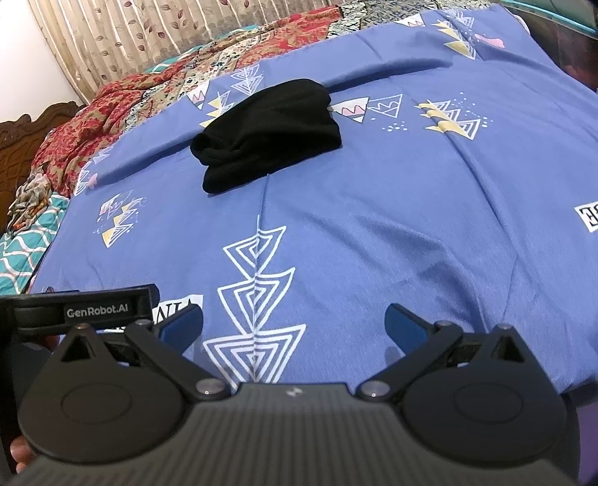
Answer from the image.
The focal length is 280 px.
Guess how far pixel 111,70 is from the lens. Use m.
1.081
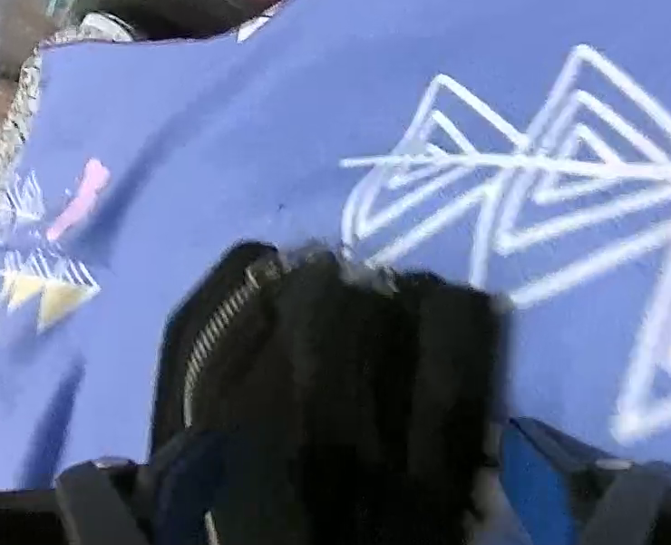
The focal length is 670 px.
Guess how far pixel 618,449 is from the lens. Use m.
0.139
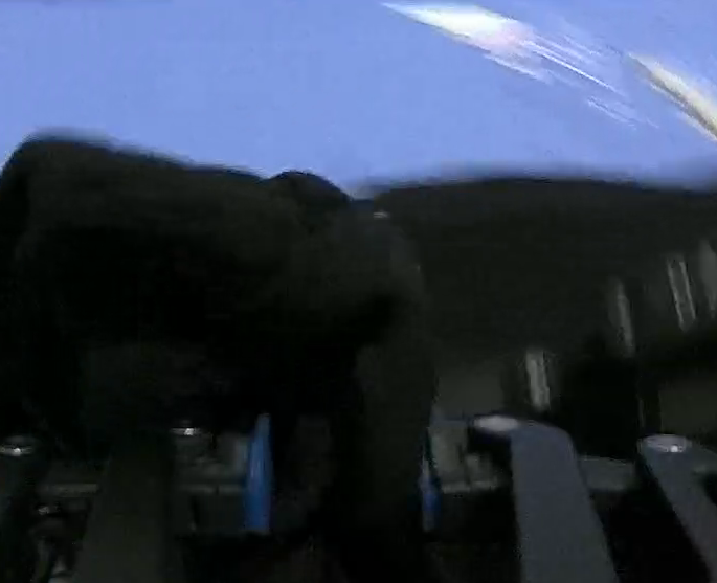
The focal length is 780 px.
Guess how far pixel 394,67 is from the lens. Use m.
0.477
